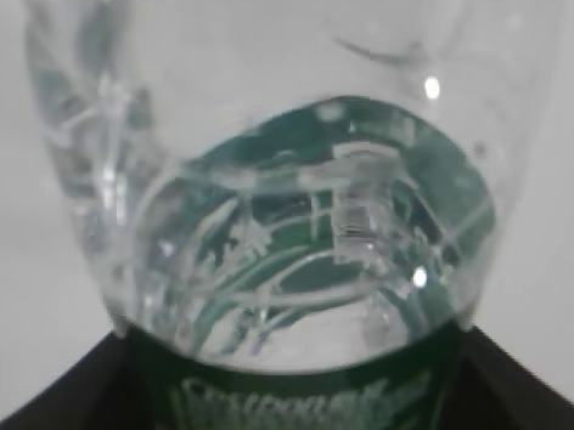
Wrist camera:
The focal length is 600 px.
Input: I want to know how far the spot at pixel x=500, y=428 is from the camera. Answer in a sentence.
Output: The spot at pixel x=500, y=428 is at a depth of 85 mm.
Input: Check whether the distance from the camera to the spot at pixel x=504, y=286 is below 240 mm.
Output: No
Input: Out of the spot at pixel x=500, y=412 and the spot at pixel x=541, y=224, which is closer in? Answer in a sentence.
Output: Comparing the spot at pixel x=500, y=412 and the spot at pixel x=541, y=224, the smaller distance from the camera belongs to the spot at pixel x=500, y=412.
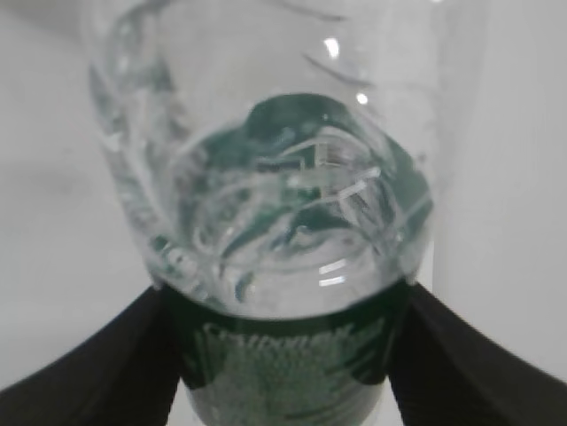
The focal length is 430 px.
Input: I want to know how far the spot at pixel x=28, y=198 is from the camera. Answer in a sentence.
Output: The spot at pixel x=28, y=198 is at a depth of 185 mm.
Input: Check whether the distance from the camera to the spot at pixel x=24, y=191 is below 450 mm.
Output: Yes
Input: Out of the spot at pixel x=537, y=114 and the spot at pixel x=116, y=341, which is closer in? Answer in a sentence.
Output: Comparing the spot at pixel x=537, y=114 and the spot at pixel x=116, y=341, the smaller distance from the camera belongs to the spot at pixel x=116, y=341.
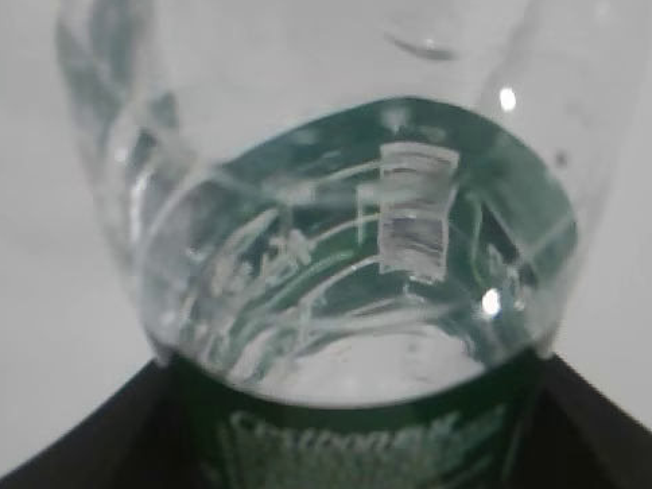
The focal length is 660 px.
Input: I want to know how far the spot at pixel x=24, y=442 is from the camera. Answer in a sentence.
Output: The spot at pixel x=24, y=442 is at a depth of 264 mm.
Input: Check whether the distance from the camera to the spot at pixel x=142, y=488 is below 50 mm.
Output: No
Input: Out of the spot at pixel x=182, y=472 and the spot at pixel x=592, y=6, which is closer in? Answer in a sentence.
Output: Comparing the spot at pixel x=182, y=472 and the spot at pixel x=592, y=6, the smaller distance from the camera belongs to the spot at pixel x=182, y=472.
